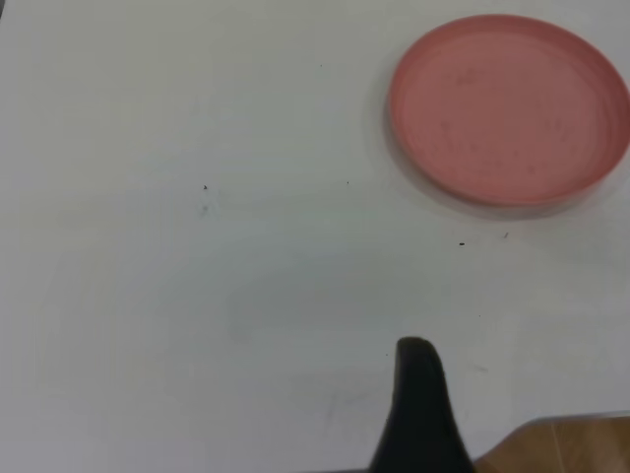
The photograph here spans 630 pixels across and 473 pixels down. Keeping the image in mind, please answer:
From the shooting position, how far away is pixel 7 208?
0.491m

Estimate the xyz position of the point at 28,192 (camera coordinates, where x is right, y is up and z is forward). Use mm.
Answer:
(-239, 42, 497)

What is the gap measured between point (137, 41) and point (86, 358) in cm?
29.9

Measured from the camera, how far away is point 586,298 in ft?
1.471

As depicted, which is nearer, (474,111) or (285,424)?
(285,424)

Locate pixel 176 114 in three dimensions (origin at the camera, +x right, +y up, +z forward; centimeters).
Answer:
(-12.6, 11.2, 52.8)

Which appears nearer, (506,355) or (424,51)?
(506,355)

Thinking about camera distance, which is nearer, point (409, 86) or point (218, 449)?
point (218, 449)

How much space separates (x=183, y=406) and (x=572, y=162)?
1.174 feet

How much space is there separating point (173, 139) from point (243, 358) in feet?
0.664

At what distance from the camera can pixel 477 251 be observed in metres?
0.466

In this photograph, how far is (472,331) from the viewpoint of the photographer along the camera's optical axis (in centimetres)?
43.9

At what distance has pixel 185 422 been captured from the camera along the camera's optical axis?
416 mm

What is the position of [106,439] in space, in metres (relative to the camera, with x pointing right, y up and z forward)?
(-0.146, -0.133, 0.412)

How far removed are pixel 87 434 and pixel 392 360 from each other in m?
0.216

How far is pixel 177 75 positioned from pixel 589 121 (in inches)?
14.15

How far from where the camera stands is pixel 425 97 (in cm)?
52.8

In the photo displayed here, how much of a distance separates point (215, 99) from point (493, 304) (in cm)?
29.4

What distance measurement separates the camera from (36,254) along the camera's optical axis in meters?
0.473

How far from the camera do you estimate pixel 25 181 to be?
0.501 m

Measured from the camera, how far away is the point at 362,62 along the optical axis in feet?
1.798
